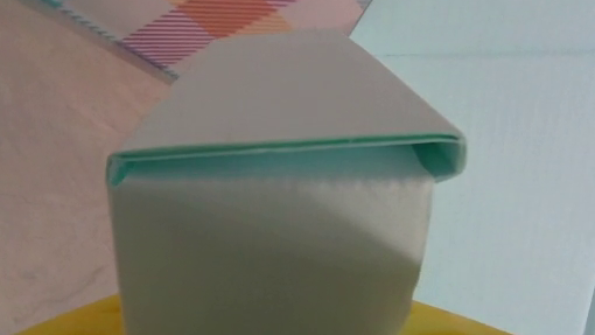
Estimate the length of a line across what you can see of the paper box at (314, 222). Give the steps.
Physical span ~ 4.0 cm
Edges: (113, 224), (427, 222)
Span in pixels = sqrt((427 - 113)**2 + (224 - 222)**2) = 314 px
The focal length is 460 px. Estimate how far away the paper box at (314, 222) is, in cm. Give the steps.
Distance from the camera = focal length * physical span / span in pixels = 460 * 4.0 / 314 = 5.9 cm
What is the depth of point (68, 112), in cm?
44.4
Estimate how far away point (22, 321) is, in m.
0.338
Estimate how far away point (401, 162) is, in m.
0.058
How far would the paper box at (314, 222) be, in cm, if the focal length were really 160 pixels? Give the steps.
Distance from the camera = focal length * physical span / span in pixels = 160 * 4.0 / 314 = 2.0 cm
